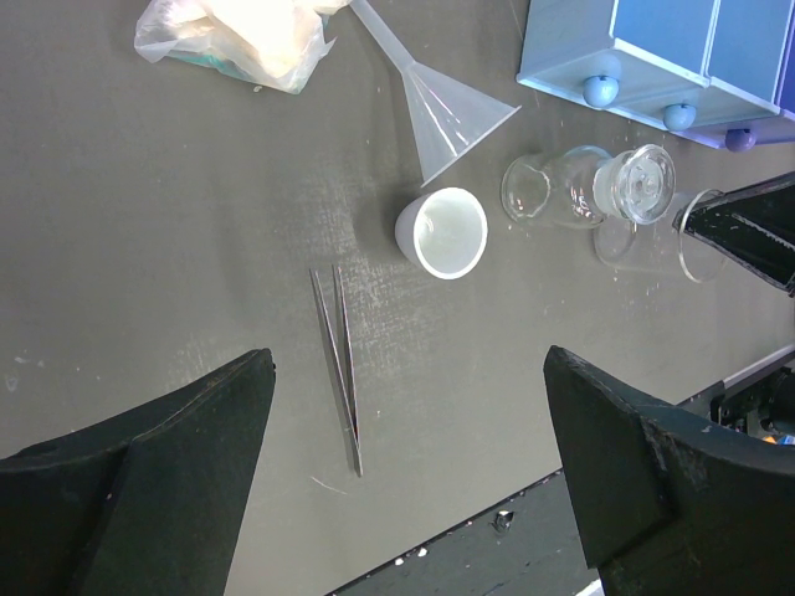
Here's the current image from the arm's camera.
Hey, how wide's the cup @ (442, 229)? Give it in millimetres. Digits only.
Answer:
47
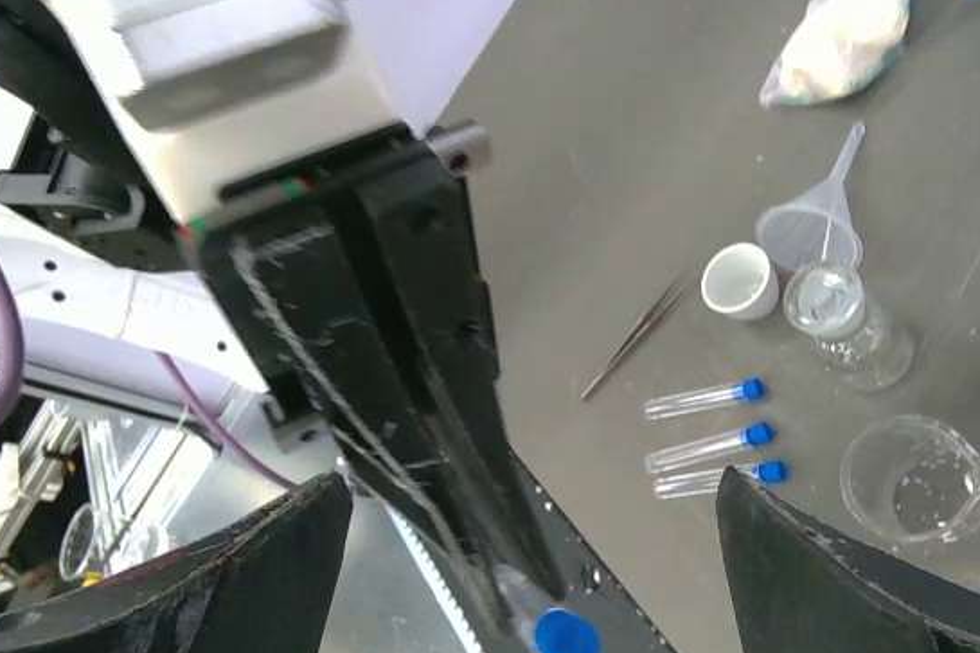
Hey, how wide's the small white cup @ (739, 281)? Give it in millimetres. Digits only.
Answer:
48
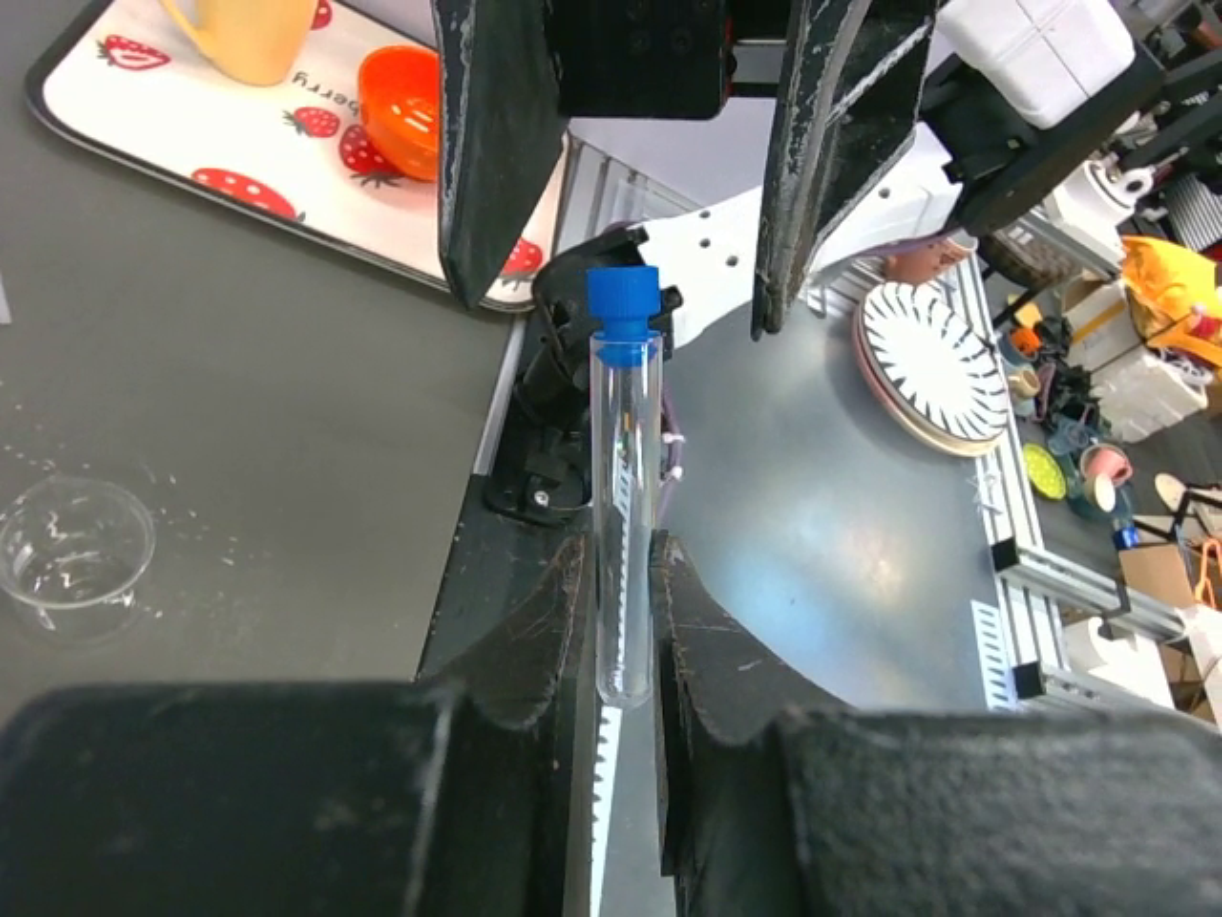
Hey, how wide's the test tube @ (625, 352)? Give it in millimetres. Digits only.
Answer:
12
